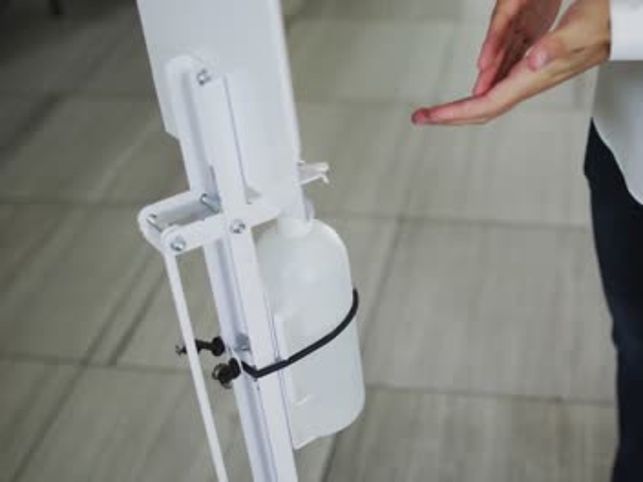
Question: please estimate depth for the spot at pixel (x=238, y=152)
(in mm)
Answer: 1299

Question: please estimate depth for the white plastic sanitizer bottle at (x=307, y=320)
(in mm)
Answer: 1410

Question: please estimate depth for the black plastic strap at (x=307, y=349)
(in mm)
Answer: 1401

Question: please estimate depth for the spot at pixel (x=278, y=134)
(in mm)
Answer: 1258

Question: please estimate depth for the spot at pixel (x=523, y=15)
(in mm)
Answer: 1585

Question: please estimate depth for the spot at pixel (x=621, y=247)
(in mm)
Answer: 1811

